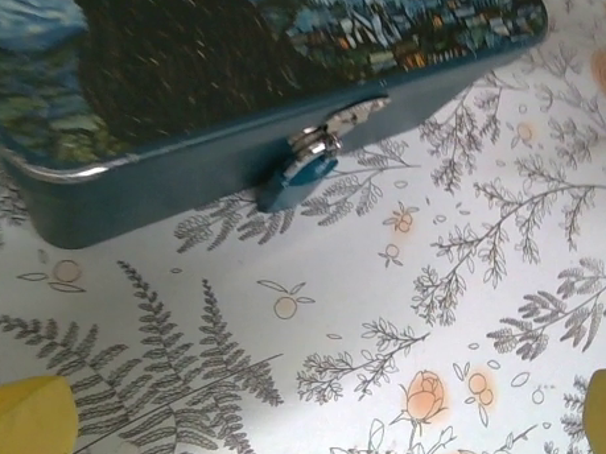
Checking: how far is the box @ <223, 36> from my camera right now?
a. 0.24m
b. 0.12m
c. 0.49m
b. 0.12m
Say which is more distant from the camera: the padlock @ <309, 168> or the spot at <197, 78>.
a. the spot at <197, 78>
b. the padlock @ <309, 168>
b. the padlock @ <309, 168>
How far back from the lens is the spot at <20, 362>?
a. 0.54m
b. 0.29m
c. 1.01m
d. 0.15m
d. 0.15m
